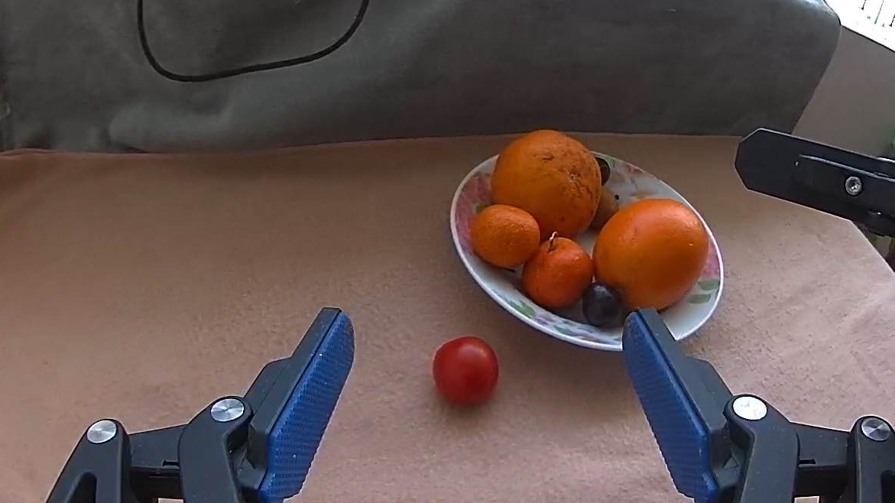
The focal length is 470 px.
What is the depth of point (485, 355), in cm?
21.4
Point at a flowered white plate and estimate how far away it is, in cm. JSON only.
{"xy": [631, 182], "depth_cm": 34.9}
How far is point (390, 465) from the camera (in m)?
0.183
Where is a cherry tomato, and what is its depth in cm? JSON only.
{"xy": [465, 365], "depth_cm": 20.8}
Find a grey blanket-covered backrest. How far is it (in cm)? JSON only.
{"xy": [504, 20], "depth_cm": 30.7}
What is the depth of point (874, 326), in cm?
28.3
